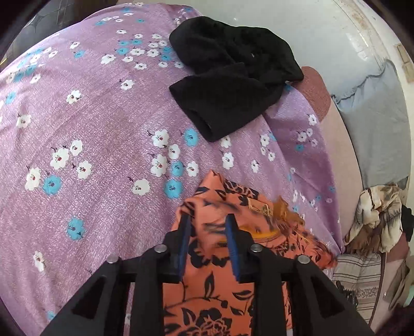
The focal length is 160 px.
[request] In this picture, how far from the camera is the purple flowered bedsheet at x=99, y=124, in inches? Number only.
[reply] 5.6
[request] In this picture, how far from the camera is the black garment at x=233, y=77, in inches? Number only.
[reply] 8.5
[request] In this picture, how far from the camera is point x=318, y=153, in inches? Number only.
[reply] 12.9
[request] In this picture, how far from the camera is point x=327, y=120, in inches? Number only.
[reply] 12.0
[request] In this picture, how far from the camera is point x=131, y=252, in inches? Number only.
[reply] 5.2
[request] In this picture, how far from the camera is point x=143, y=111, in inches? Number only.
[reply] 7.1
